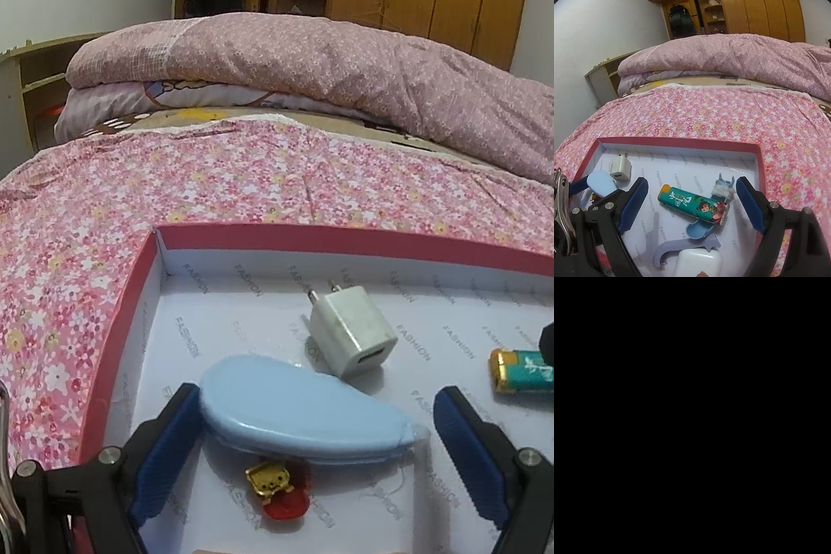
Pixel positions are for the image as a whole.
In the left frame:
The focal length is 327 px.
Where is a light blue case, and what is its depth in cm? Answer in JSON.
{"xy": [305, 415], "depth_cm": 10.2}
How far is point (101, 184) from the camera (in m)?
0.240
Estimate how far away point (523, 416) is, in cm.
13.5
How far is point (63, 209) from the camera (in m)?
0.203
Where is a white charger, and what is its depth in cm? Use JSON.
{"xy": [352, 332], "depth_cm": 12.3}
